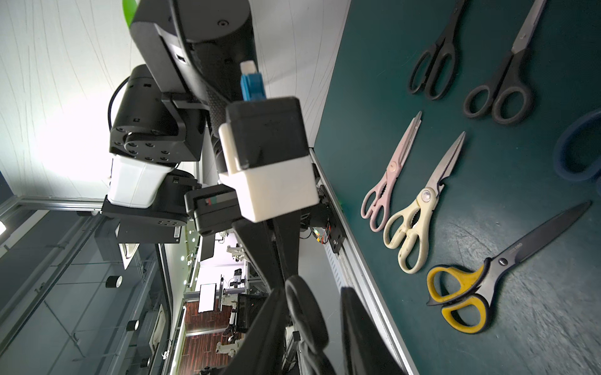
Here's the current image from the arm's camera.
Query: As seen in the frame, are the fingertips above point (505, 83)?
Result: No.
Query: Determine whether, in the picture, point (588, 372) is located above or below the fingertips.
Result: Below.
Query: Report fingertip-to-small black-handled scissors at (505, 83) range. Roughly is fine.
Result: 270 mm.
